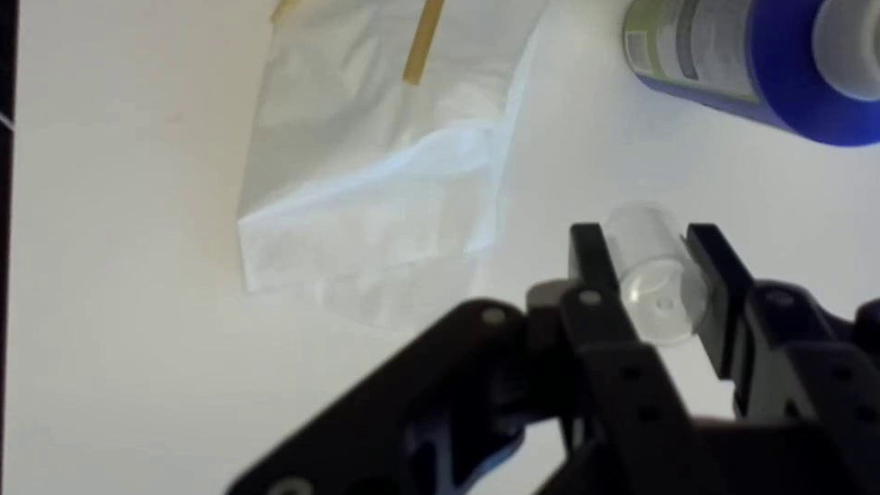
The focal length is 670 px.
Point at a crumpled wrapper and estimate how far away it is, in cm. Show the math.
Location: (370, 156)
Edge pixels: (271, 44), (514, 116)
Size in pixels = sqrt((514 - 271)^2 + (116 - 44)^2) = 253 px
Actual size: about 10.1 cm
Depth = focal length * actual size / size in pixels = 670 * 10.1 / 253 = 26.7 cm
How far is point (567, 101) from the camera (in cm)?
28.3
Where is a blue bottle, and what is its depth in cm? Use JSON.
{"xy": [790, 48], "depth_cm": 15.8}
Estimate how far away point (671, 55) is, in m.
0.220
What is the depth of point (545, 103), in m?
0.283
